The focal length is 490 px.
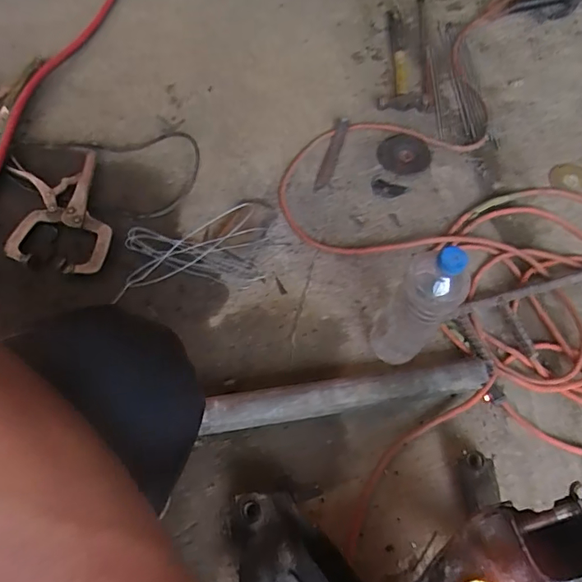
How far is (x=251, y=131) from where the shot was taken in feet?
2.904

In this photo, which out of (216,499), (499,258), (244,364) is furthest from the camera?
(499,258)

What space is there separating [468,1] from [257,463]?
1.066 metres

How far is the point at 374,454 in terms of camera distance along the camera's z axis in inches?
27.20

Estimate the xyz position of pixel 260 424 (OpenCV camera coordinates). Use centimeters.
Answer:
(-4.1, 18.1, 65.8)

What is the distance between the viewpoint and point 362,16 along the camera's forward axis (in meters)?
1.085

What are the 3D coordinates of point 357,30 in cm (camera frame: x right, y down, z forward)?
(14.6, -57.4, 107.1)

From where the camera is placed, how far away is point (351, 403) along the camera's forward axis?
2.208 feet

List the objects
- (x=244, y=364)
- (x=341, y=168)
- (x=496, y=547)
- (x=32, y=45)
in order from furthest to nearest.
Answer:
(x=32, y=45) > (x=341, y=168) > (x=244, y=364) > (x=496, y=547)

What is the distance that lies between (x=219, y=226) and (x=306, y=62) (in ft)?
1.502

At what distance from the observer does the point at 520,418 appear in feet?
2.347

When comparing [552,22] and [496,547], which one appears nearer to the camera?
[496,547]

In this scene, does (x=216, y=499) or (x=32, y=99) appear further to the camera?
(x=32, y=99)

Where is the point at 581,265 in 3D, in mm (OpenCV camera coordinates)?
(469, -42, 783)

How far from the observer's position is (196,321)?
747 millimetres

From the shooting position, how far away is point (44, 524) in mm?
212

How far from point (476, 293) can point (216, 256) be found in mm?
434

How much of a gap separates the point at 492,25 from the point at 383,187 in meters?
0.469

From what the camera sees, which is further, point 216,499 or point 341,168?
point 341,168

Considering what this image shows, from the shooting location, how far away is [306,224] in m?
0.838

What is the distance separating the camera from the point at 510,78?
99.0 cm

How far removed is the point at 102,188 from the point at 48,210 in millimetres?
94

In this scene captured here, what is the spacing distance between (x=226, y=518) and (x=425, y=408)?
32.1cm
